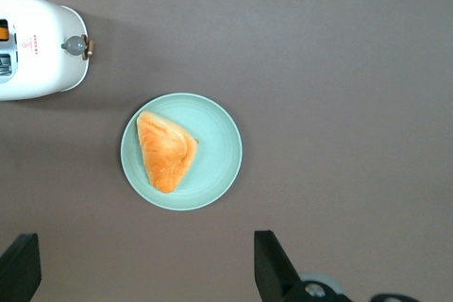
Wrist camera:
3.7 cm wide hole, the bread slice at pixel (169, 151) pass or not No
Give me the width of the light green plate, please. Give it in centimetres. 20.2 cm
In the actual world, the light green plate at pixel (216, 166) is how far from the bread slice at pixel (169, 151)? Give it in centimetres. 9.6 cm
